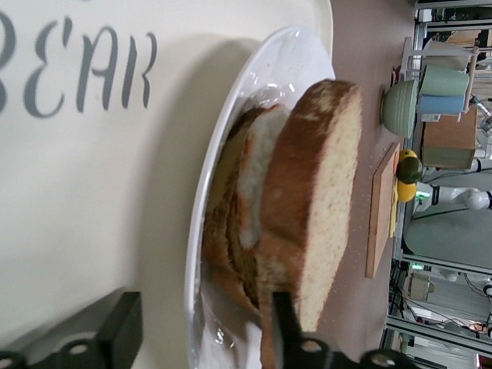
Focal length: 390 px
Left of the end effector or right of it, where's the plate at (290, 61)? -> Right
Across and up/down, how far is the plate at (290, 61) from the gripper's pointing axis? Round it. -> 5 centimetres right and 12 centimetres up
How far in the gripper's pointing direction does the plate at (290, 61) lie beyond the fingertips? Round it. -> About 7 centimetres
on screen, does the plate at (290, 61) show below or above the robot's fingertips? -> Above
